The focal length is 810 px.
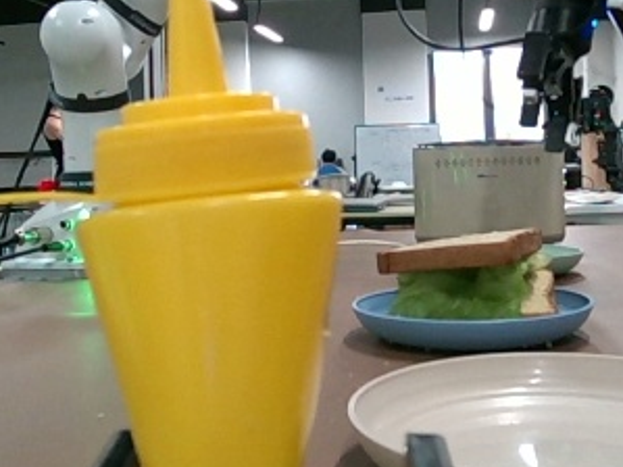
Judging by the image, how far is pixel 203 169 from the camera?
11.8cm

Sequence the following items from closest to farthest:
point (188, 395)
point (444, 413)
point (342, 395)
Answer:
1. point (188, 395)
2. point (444, 413)
3. point (342, 395)

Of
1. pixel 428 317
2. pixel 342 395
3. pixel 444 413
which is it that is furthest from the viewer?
pixel 428 317

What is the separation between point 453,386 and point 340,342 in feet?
0.703

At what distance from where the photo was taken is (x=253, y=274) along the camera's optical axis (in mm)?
118

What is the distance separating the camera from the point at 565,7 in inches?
32.86

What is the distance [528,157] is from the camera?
128.4 centimetres

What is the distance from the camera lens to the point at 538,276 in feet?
2.332

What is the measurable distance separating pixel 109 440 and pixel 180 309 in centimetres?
33.7

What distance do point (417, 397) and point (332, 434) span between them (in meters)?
0.049

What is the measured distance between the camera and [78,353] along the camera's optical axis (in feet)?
2.111

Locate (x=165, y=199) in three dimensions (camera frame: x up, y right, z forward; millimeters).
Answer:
(5, -21, 119)

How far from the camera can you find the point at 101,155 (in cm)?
12.6

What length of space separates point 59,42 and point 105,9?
3.69 inches

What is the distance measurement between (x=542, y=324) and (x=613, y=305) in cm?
22.4

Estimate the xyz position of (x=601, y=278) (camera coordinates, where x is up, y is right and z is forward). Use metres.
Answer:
(-0.053, 0.343, 0.949)

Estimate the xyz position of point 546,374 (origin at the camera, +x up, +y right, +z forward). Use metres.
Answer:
(-0.079, 0.133, 0.456)

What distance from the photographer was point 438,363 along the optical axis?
0.454 meters

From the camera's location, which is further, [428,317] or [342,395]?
[428,317]

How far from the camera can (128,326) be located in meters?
0.123

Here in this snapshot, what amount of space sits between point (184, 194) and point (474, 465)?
0.890 ft

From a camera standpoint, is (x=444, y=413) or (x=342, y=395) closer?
(x=444, y=413)
